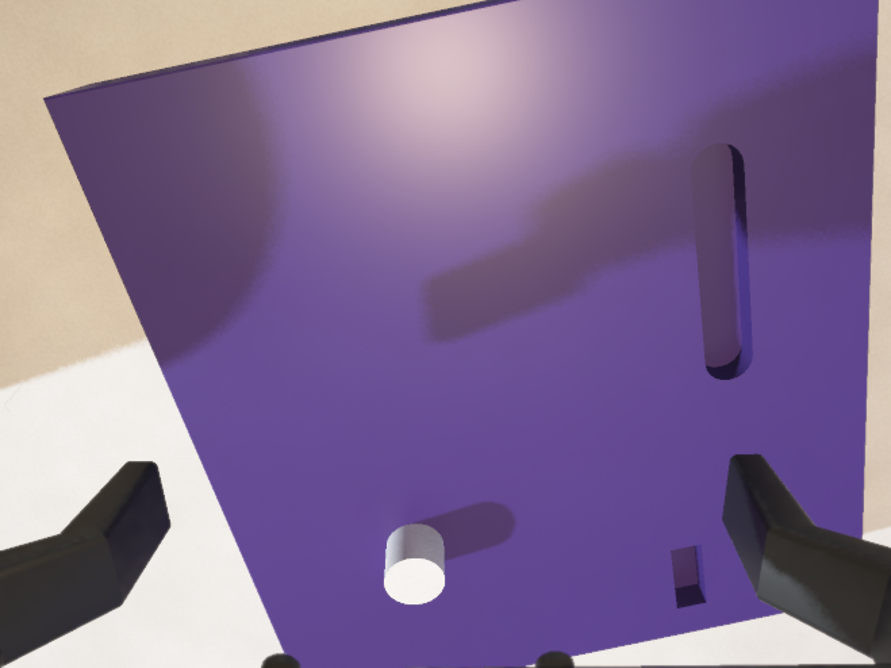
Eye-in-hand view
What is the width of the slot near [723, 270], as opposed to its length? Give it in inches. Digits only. 0.5
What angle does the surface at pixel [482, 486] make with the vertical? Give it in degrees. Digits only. 90
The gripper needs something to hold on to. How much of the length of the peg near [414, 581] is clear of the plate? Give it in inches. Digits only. 0.5
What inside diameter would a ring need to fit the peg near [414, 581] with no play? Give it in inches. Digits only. 0.6
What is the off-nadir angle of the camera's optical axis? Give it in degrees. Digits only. 26
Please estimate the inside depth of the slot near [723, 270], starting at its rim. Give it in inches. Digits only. 0.3
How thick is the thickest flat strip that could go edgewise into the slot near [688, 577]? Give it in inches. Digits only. 0.4
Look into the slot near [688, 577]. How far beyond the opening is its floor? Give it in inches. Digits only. 0.3
